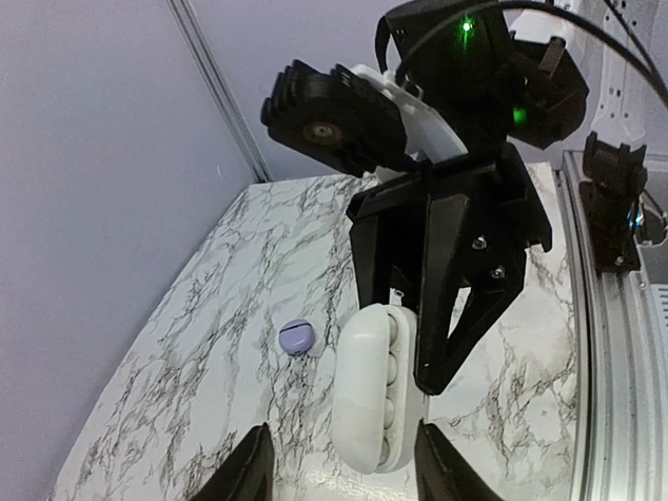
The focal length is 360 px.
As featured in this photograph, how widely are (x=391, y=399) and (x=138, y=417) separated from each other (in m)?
0.509

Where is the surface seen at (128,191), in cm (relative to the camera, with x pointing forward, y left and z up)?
(60.0, 39.5, 11.4)

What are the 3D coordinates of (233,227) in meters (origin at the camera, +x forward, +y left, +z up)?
(0.755, 0.219, 0.051)

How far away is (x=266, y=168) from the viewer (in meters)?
0.919

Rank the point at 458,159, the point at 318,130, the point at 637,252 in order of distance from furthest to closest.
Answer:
1. the point at 637,252
2. the point at 458,159
3. the point at 318,130

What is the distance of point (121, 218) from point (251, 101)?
40.6cm

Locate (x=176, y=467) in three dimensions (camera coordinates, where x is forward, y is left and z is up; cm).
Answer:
(37.6, 20.8, -28.3)

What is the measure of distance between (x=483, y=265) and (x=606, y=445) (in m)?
0.283

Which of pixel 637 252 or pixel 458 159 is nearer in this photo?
pixel 458 159

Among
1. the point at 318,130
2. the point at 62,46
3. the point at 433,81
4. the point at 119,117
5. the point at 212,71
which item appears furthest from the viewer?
the point at 212,71

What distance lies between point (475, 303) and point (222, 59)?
801mm

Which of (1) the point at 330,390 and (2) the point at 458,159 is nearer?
(2) the point at 458,159

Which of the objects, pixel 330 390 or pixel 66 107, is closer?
pixel 330 390

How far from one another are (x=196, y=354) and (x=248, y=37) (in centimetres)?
63.8

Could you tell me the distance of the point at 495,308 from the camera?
14.9cm

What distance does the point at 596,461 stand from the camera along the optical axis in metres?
0.232

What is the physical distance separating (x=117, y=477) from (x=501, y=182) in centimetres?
58.4

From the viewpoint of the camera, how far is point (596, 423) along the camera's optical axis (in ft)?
0.845

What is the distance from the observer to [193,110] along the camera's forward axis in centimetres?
72.5

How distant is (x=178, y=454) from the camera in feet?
1.281

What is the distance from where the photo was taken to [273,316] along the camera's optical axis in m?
0.521

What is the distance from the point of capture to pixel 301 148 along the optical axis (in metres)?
0.138

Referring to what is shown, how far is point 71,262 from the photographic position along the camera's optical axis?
49.9cm
